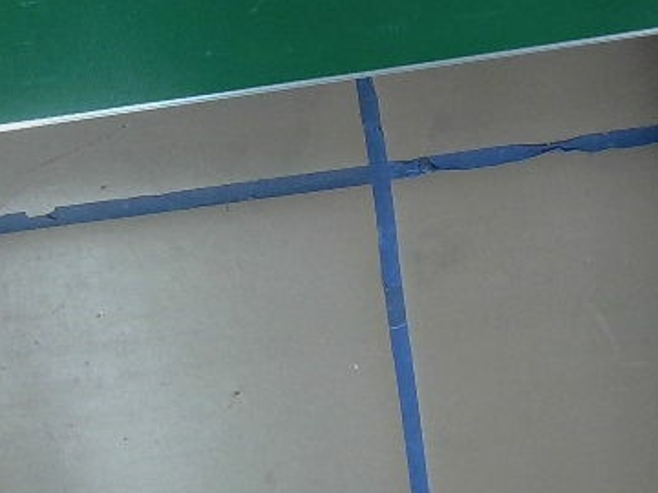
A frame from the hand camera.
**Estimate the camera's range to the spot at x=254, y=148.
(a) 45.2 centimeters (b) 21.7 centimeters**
(a) 45.2 centimeters

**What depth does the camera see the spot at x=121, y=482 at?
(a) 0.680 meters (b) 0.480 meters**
(b) 0.480 meters

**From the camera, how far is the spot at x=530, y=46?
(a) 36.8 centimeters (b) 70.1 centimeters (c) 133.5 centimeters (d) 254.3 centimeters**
(a) 36.8 centimeters

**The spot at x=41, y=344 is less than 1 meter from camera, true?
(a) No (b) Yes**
(b) Yes

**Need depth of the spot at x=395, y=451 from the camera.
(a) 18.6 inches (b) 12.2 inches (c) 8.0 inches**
(a) 18.6 inches

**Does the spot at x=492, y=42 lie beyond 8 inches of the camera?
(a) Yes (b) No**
(a) Yes

